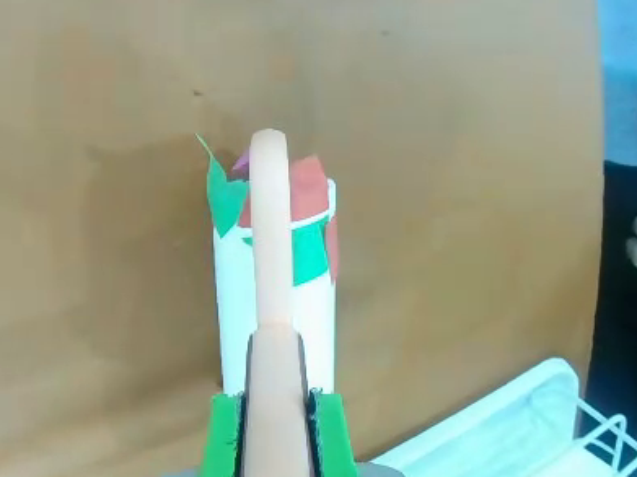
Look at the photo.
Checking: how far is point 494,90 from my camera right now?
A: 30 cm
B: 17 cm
A: 30 cm
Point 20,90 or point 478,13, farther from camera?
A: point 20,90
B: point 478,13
B: point 478,13
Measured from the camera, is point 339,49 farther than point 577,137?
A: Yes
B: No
B: No
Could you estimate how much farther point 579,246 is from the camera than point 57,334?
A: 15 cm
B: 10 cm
A: 15 cm
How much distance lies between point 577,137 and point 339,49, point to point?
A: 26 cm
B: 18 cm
B: 18 cm
